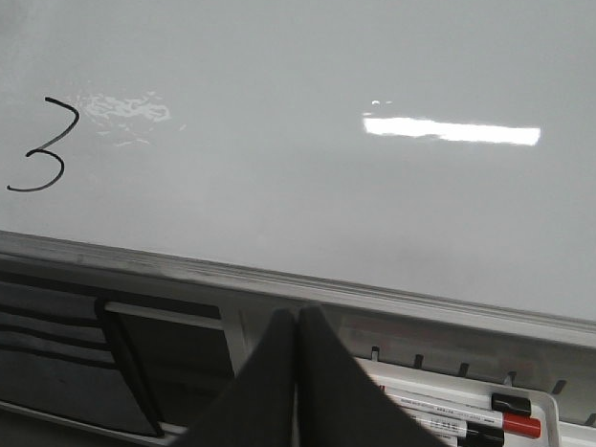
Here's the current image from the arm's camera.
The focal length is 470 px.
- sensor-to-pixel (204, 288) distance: 37.6 cm
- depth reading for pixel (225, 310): 44.3 cm
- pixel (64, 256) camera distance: 39.6 cm
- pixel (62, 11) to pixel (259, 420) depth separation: 29.6 cm
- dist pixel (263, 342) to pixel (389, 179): 24.5 cm
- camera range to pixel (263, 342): 9.4 cm
